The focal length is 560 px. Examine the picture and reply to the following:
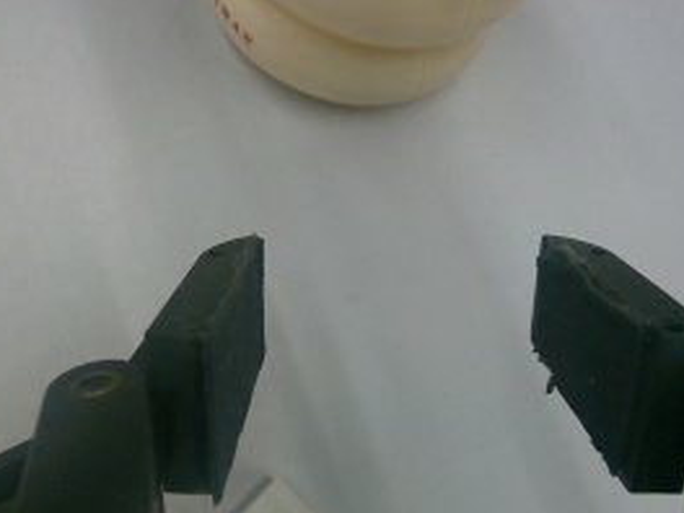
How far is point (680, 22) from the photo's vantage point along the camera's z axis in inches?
9.64

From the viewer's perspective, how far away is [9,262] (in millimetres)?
152

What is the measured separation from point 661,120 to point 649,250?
59 mm

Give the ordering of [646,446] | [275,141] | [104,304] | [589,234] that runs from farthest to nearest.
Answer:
[589,234], [275,141], [104,304], [646,446]

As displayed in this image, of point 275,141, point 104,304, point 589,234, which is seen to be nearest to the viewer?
point 104,304

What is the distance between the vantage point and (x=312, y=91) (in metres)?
0.175

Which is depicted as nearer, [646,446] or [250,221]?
[646,446]

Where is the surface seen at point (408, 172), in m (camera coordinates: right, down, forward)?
(0.022, -0.029, 0.190)

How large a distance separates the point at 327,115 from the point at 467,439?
113 mm

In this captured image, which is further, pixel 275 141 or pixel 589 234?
pixel 589 234

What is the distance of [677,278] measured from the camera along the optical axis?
207mm

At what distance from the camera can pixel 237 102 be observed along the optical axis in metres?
0.181

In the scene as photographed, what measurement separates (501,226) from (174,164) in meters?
0.110

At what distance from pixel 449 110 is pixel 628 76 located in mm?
86

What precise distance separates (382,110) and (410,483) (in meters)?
0.121

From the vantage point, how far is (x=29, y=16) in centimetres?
17.1

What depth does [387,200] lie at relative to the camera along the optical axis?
18.6 cm

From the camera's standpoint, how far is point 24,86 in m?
0.165

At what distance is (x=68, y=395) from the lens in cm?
6.3

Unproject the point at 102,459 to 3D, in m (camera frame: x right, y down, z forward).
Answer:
(-0.023, 0.020, 0.054)

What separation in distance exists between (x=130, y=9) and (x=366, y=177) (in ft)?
0.306

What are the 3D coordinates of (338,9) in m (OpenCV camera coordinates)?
(-0.001, -0.062, 0.140)
